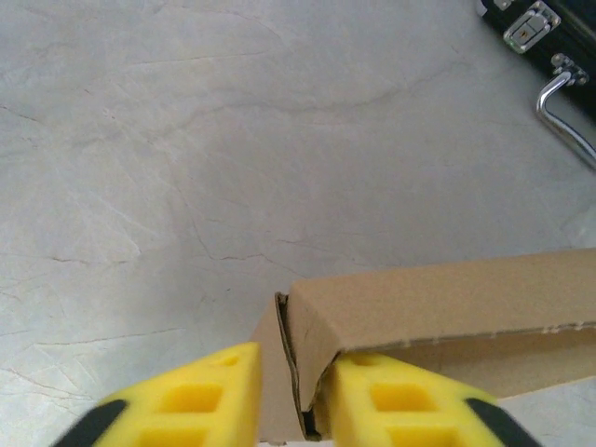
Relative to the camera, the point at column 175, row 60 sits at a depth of 28.2 cm.
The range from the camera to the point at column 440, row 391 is 6.7 cm.
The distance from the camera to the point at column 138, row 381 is 23.1 cm.
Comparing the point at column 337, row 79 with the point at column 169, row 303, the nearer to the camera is the point at column 169, row 303.
